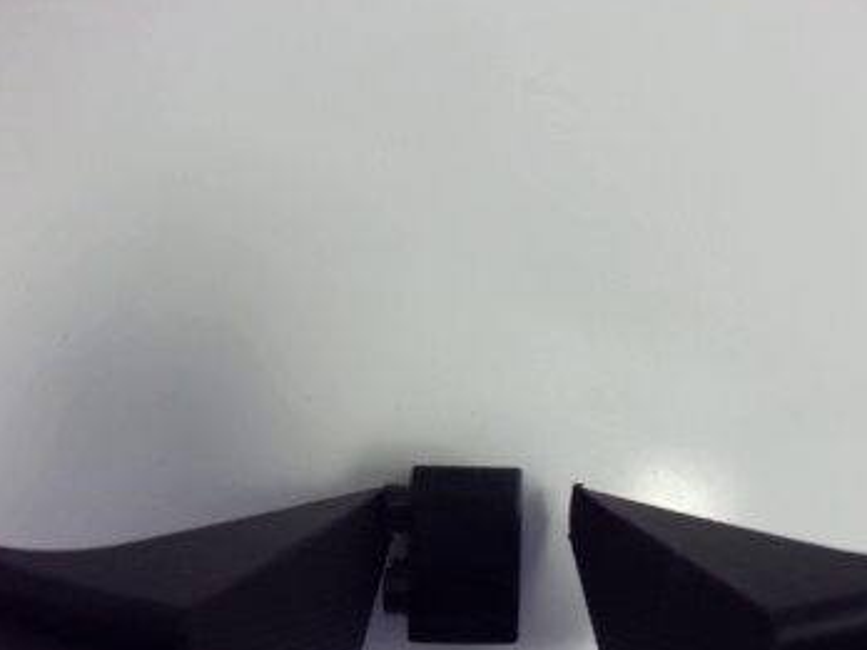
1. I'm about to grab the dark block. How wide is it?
22 millimetres wide.
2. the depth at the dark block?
I'd estimate 107 millimetres.
